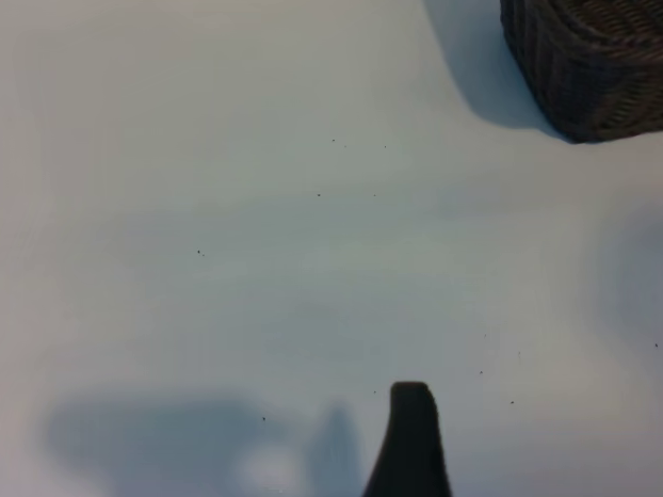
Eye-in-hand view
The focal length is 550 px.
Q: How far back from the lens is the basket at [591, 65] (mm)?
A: 208 millimetres.
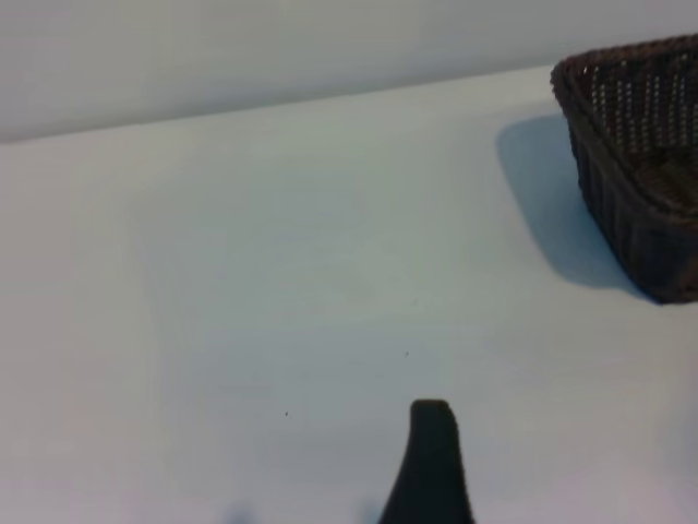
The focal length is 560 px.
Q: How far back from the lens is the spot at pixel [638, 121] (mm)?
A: 320 millimetres.
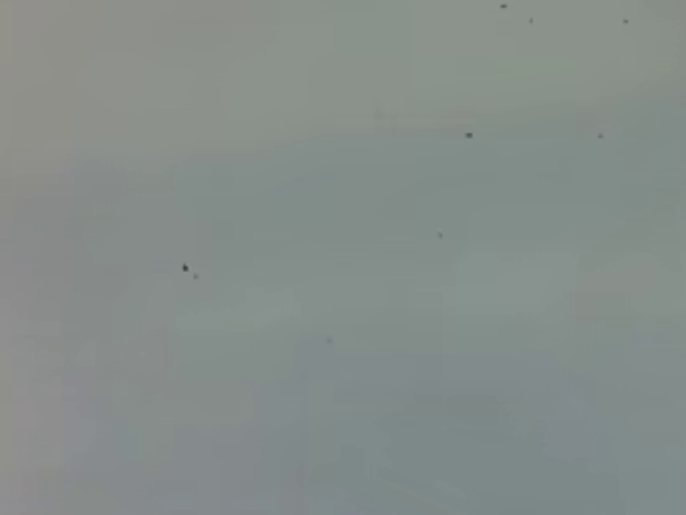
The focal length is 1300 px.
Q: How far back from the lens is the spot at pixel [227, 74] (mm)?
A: 251 millimetres.
